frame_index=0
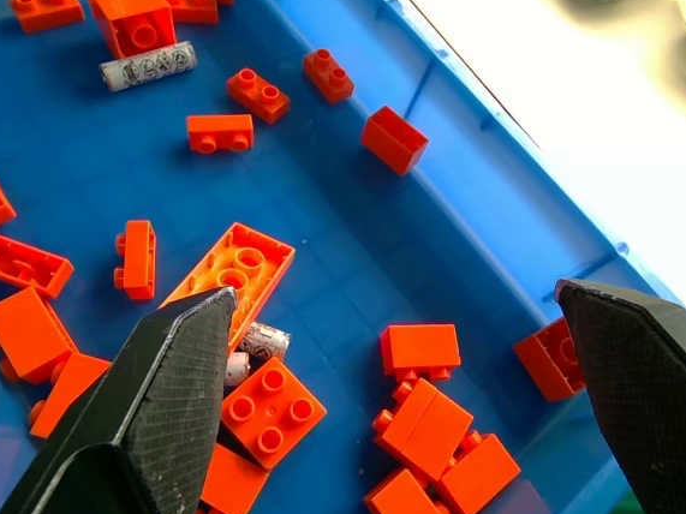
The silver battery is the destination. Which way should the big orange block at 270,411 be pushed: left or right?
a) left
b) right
a)
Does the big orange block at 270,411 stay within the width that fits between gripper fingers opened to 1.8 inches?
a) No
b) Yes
b)
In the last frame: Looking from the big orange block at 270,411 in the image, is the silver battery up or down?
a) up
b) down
a)
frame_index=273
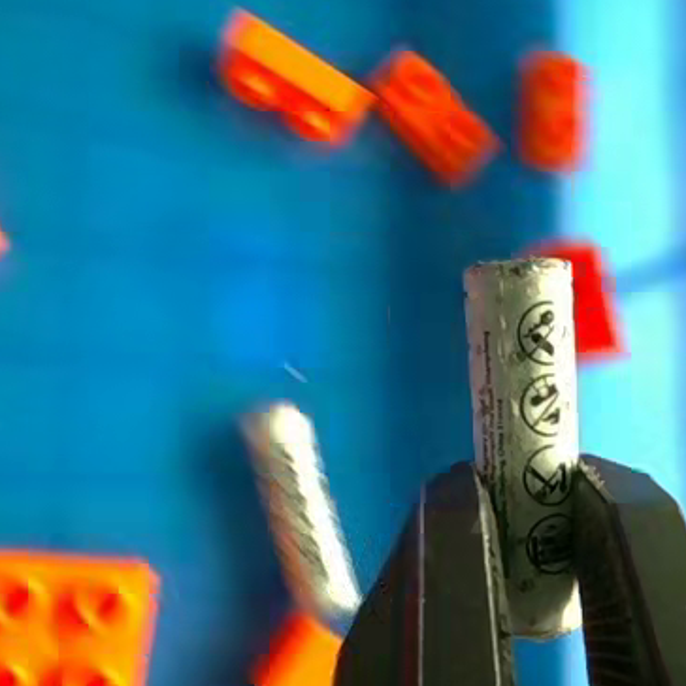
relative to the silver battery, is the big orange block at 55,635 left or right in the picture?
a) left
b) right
a)
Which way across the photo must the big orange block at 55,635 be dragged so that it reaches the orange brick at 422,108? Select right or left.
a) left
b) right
b)
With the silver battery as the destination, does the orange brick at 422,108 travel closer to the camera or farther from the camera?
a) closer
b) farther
a)
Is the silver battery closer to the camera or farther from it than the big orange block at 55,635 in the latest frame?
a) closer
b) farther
a)
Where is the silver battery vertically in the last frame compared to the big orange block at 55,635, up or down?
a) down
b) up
b)
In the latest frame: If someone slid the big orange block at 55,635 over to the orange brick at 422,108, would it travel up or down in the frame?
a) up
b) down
a)
